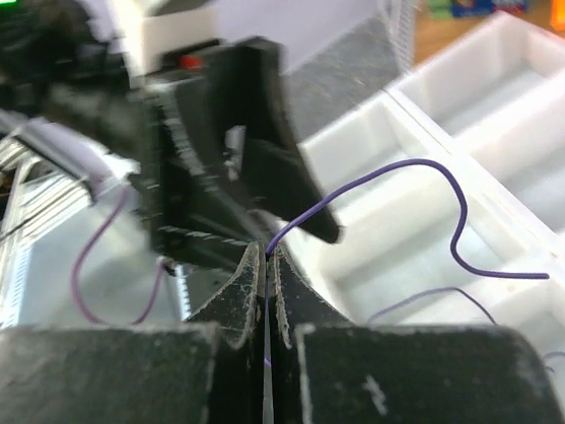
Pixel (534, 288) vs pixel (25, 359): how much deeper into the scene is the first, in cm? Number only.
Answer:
24.1
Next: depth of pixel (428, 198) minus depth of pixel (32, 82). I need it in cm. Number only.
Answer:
20.7
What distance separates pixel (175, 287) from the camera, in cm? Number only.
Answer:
53.2
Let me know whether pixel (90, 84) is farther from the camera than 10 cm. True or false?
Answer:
true
